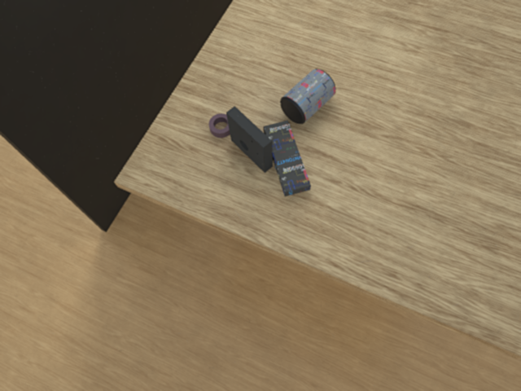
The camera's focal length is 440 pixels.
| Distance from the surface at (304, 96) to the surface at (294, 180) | 182 millimetres |
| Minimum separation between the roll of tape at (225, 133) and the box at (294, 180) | 69 millimetres |
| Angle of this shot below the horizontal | 65° |
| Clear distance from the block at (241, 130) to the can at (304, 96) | 106 millimetres |
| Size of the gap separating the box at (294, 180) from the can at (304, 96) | 14 millimetres |
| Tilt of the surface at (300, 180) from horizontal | 0° |
